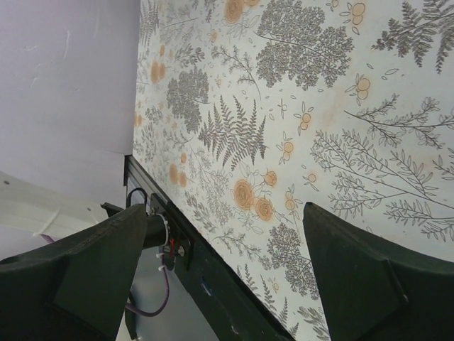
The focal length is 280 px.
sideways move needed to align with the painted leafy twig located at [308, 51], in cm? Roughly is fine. right: 8 cm
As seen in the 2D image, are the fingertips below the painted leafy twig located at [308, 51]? yes
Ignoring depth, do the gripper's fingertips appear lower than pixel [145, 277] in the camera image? no
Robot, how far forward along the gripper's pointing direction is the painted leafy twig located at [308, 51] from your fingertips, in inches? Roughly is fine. 7 in
